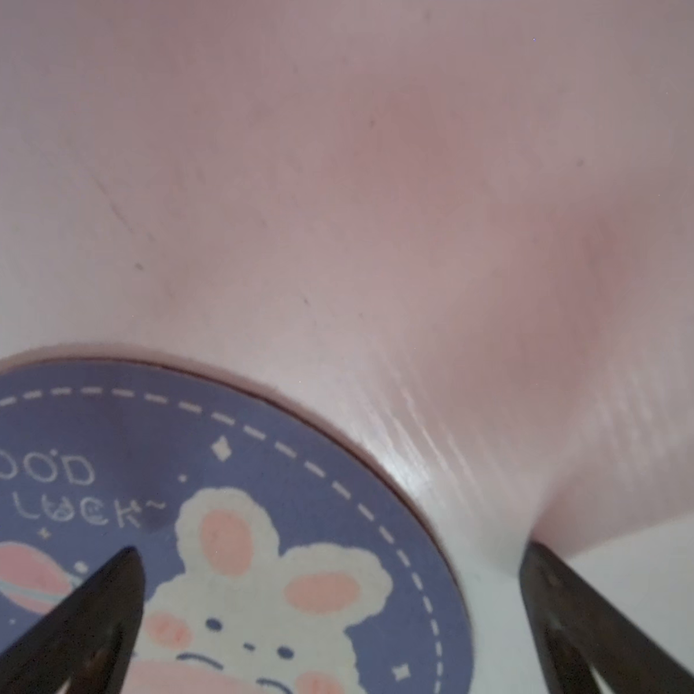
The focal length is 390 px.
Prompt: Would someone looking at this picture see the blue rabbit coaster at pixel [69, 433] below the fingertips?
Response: No.

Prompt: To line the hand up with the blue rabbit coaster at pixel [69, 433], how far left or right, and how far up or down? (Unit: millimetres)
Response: Shift 72 mm to the left and 24 mm up.

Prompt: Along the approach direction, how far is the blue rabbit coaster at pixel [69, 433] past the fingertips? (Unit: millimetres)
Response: About 18 mm along the axis.

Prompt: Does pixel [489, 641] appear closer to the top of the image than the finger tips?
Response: No.

